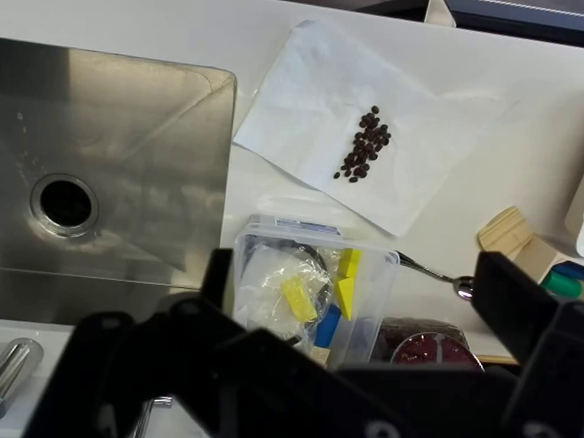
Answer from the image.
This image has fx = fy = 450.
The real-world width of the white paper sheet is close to 0.181m.
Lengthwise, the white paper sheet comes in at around 0.277m.
